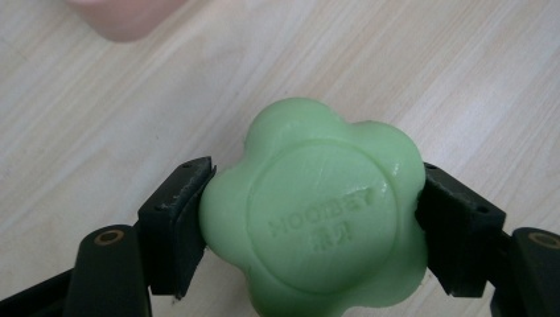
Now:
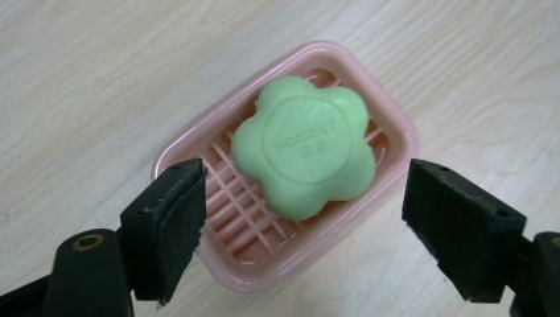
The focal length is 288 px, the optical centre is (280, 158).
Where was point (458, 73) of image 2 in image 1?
out of view
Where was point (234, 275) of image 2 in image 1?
out of view
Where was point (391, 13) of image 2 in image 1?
out of view
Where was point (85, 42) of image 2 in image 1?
out of view
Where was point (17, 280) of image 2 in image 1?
out of view
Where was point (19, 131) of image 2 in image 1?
out of view
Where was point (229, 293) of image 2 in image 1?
[122, 63]
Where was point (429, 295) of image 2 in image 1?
[334, 35]
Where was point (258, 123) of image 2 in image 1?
moved
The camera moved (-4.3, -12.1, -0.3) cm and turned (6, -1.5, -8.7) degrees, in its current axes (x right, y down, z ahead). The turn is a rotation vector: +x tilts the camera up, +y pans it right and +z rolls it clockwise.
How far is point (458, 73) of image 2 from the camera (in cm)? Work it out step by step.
In image 1: out of view, so can't triangulate
Depth by eye ≈ 18.2 cm
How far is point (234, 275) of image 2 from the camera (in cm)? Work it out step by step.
In image 1: out of view, so can't triangulate
Depth by eye ≈ 13.1 cm
